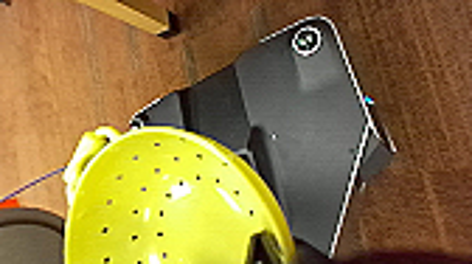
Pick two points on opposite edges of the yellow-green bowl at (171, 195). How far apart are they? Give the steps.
Physical size ≈ 11.8 cm
Edge pixels: (68, 195), (271, 195)
Apparent size = 271 − 68 = 203 px
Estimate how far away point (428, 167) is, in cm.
63.8
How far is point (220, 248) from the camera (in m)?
0.171
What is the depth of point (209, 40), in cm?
95.4
